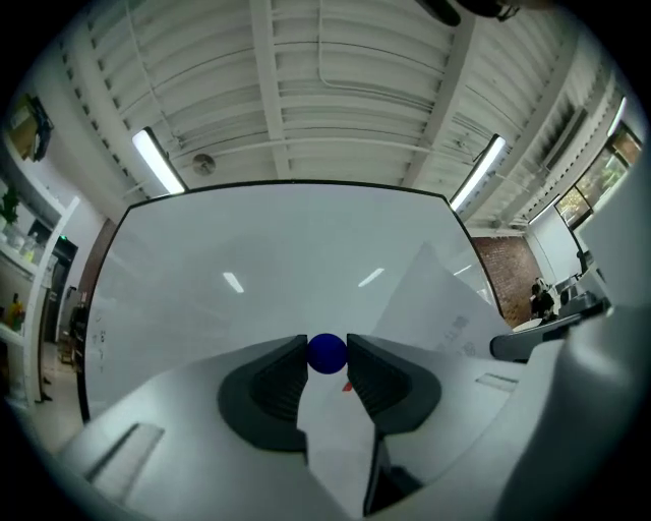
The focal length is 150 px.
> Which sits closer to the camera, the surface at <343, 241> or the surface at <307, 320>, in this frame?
The surface at <307, 320>.
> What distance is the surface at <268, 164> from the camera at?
140.0 centimetres.
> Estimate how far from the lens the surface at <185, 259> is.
24.9 centimetres.
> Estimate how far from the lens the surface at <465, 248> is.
36.0 centimetres.
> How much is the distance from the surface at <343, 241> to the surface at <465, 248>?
38.0 centimetres.
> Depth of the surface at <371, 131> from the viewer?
118.9 centimetres.
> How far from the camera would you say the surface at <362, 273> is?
28.3 centimetres.
